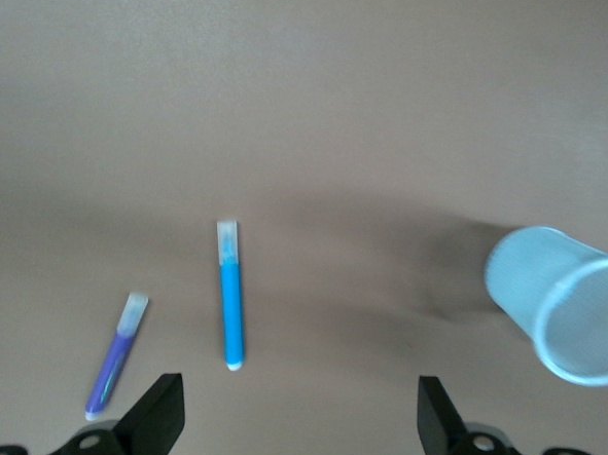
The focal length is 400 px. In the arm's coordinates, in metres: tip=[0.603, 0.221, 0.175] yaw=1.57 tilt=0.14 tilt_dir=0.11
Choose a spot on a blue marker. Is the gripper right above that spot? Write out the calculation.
Blue marker: pixel (136, 305)
Spot straight below the gripper: (313, 258)
Offset right in the picture ≈ -0.150 m
Offset up in the picture ≈ -0.038 m
Picture right, in the arm's axes = (cos(yaw), sin(yaw)) = (cos(1.57), sin(1.57)) = (0.001, 1.000)
Picture up, in the arm's axes = (-sin(yaw), cos(yaw)) = (-1.000, 0.001)
Move = offset right · picture right + offset up · picture up = -0.150 · (0.001, 1.000) + (-0.038) · (-1.000, 0.001) = (0.038, -0.150) m
Goal = tip + move = (0.603, 0.221) + (0.038, -0.150) = (0.641, 0.071) m
Distance to move = √(0.038² + (-0.150)²) = 0.155 m
Lined up (within 0.02 m)? 0.155 ≥ 0.02, so no
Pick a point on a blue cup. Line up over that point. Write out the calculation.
Blue cup: pixel (583, 301)
Spot straight below the gripper: (313, 258)
Offset right in the picture ≈ 0.223 m
Offset up in the picture ≈ -0.033 m
Picture right, in the arm's axes = (cos(yaw), sin(yaw)) = (cos(1.57), sin(1.57)) = (0.001, 1.000)
Picture up, in the arm's axes = (-sin(yaw), cos(yaw)) = (-1.000, 0.001)
Move = offset right · picture right + offset up · picture up = 0.223 · (0.001, 1.000) + (-0.033) · (-1.000, 0.001) = (0.033, 0.223) m
Goal = tip + move = (0.603, 0.221) + (0.033, 0.223) = (0.636, 0.444) m
Distance to move = √(0.033² + 0.223²) = 0.225 m
Lined up before moving (within 0.02 m)? 0.225 ≥ 0.02, so no
